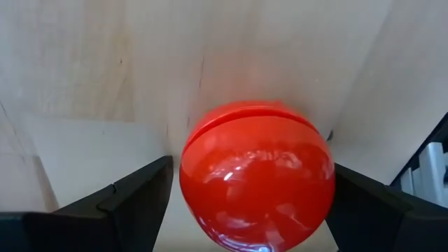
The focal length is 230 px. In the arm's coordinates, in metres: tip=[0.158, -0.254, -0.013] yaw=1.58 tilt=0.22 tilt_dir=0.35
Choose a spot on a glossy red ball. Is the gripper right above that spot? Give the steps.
Glossy red ball: at (256, 175)
Going straight down, the gripper lands at: (245, 162)
Offset right in the image: about -0.003 m
Offset up in the image: about 0.027 m (measured in the arm's xy plane; from this camera angle, the point appears below the landing spot)
Image right, in the arm's axes = (cos(yaw), sin(yaw)) = (cos(1.58), sin(1.58)) = (-0.009, 1.000)
Image up, in the arm's axes = (-sin(yaw), cos(yaw)) = (-1.000, -0.009)
Move = offset right * image right + offset up * image up = -0.003 * (-0.009, 1.000) + 0.027 * (-1.000, -0.009) = (-0.027, -0.003) m
Goal = tip + move = (0.158, -0.254) + (-0.027, -0.003) = (0.131, -0.257) m
Length of the move = sqrt((-0.027)^2 + (-0.003)^2) = 0.027 m
Lined up (within 0.02 m)? 0.027 >= 0.02, so no
